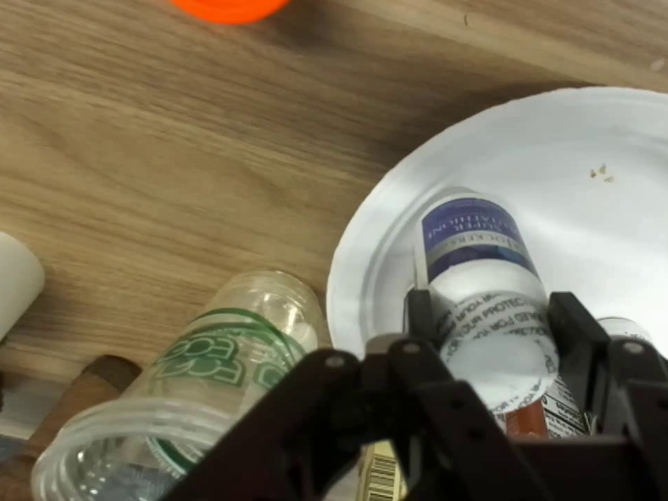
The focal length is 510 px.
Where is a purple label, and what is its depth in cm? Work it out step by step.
Location: (470, 228)
Opposite edges: (424, 240), (520, 235)
Size in pixels = √((520 − 424)² + (240 − 235)²) = 96 px
Actual size ≈ 3.7 cm
Distance = focal length × actual size ÷ size in pixels = 510 × 3.7 ÷ 96 = 19.7 cm
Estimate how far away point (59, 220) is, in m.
0.25
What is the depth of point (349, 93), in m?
0.21
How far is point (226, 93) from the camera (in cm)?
21.3
